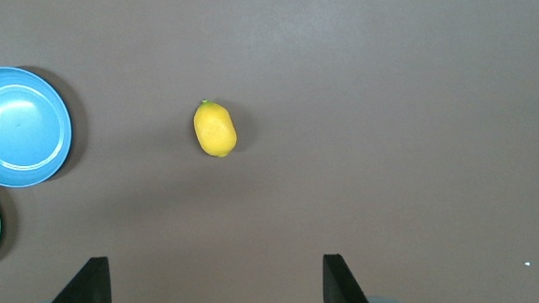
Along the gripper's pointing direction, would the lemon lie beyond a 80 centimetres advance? no
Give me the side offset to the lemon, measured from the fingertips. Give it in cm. 2.4 left
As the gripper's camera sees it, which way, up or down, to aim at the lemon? up
